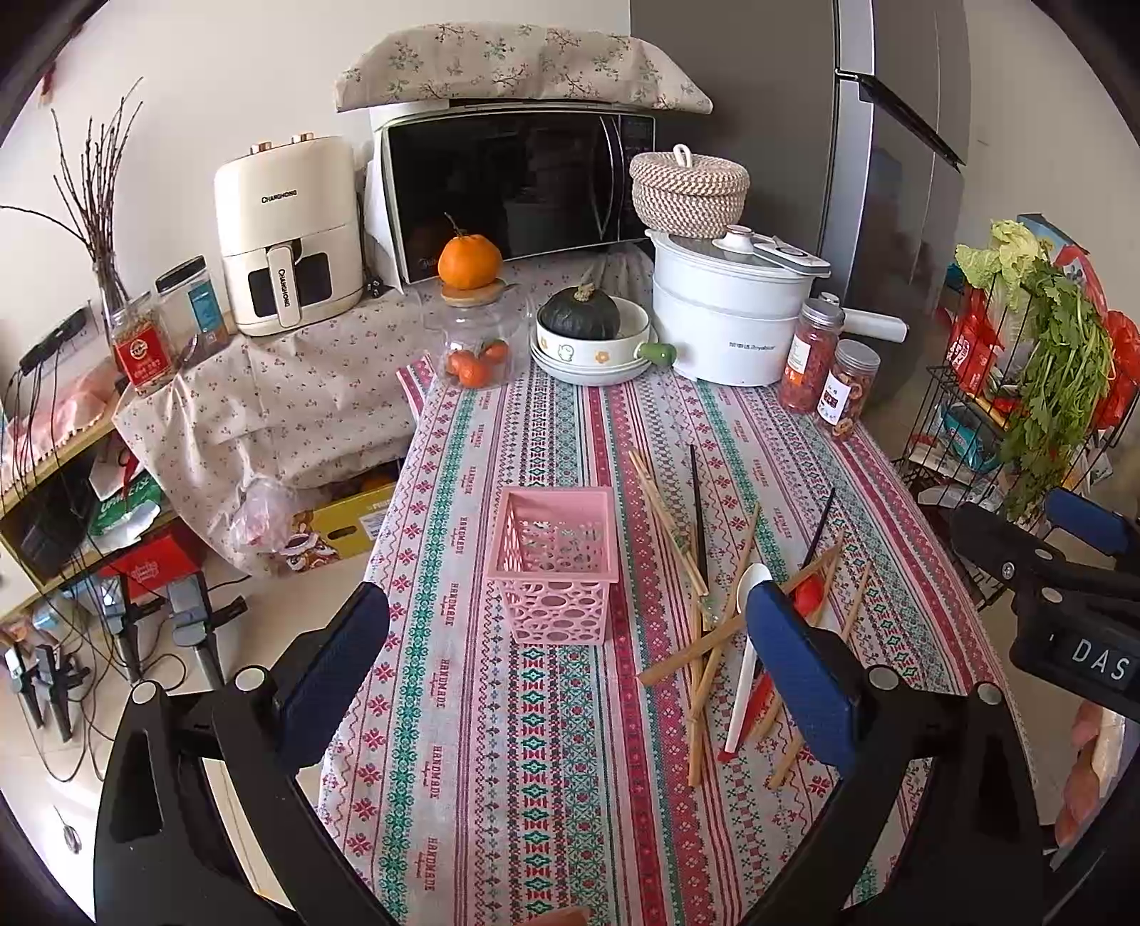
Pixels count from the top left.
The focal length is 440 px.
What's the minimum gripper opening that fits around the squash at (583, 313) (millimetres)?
approximately 102 mm

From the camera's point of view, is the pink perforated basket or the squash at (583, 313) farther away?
the squash

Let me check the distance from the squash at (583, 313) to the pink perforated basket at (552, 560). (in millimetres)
approximately 318 mm

